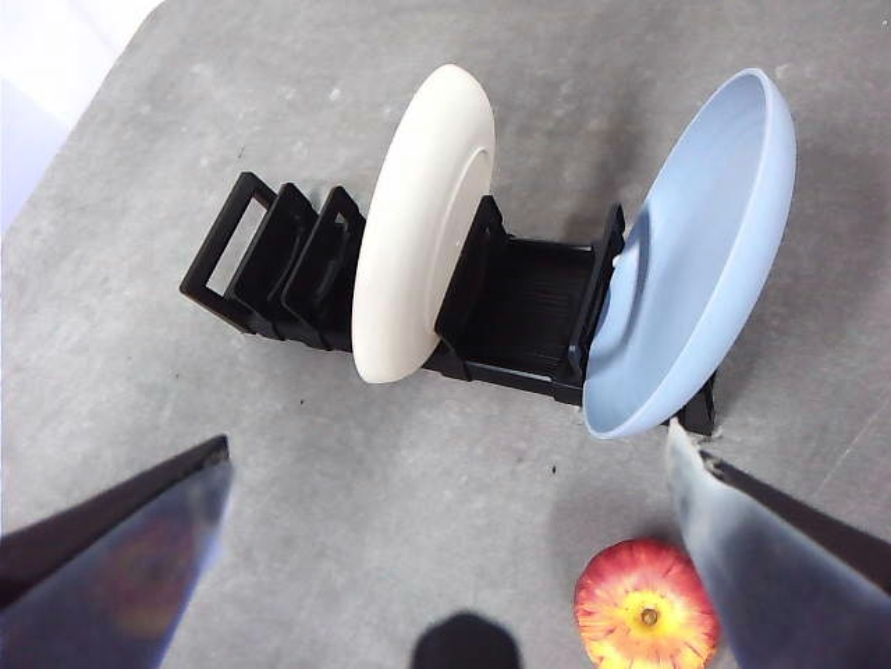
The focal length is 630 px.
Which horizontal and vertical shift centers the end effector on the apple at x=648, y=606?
About 9.2 cm right and 15.9 cm down.
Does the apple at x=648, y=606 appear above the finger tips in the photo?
No.
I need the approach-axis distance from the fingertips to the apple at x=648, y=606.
I'd say 11.8 cm.
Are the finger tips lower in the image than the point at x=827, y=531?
No.
